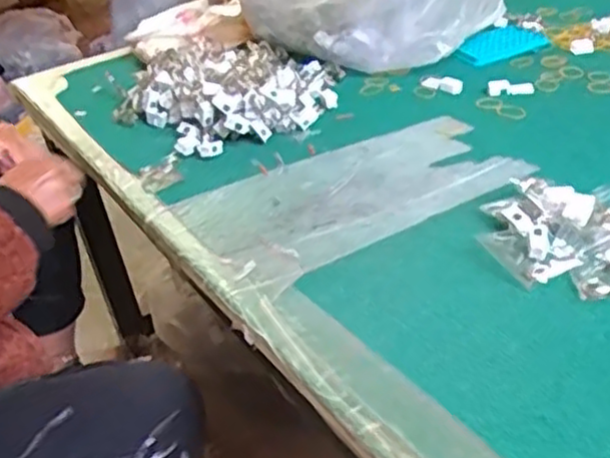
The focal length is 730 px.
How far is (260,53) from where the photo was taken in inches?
37.36

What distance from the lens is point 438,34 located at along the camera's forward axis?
3.282ft

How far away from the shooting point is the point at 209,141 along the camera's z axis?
0.870 meters

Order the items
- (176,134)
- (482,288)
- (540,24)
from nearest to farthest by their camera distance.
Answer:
(482,288), (176,134), (540,24)

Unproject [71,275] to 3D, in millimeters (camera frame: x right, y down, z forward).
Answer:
(-353, 70, 1106)

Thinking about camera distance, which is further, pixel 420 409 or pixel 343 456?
pixel 343 456

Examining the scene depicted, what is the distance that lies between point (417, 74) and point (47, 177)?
1.668ft

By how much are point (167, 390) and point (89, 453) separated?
3.54 inches

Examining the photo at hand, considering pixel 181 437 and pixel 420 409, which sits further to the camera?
pixel 181 437

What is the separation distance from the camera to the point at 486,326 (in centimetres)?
55.9

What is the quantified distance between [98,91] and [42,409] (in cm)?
55.7

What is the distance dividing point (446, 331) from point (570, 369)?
9.6cm

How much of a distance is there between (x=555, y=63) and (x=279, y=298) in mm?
577

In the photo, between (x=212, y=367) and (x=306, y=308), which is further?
(x=212, y=367)

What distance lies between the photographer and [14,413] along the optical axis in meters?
0.691

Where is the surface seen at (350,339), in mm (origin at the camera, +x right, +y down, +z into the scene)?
(36, 87, 568)

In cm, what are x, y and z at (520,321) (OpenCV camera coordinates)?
(16.7, 7.1, 55.6)

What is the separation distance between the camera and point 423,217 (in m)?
0.699

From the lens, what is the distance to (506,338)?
54.4 centimetres

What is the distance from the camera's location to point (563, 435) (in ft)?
1.507

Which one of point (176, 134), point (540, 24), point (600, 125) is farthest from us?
point (540, 24)

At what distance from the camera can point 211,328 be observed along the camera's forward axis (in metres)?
1.113

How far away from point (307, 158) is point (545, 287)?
1.134ft
